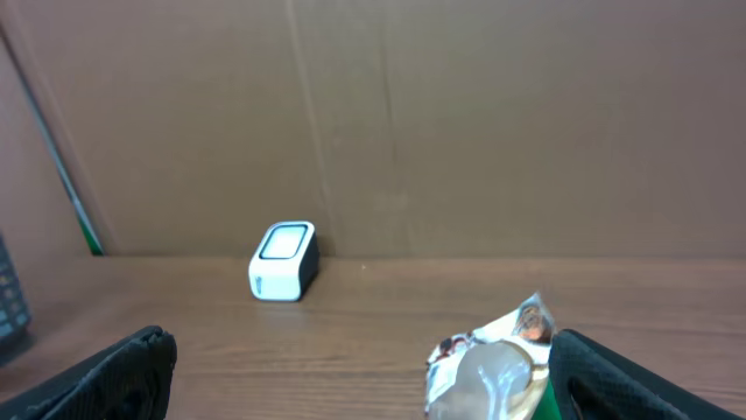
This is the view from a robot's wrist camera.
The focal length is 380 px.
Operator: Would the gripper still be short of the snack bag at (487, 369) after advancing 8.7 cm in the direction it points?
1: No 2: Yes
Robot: 2
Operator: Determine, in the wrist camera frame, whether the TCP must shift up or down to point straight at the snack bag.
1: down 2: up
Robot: 1
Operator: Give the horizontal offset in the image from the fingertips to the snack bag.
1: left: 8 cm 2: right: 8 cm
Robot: 2
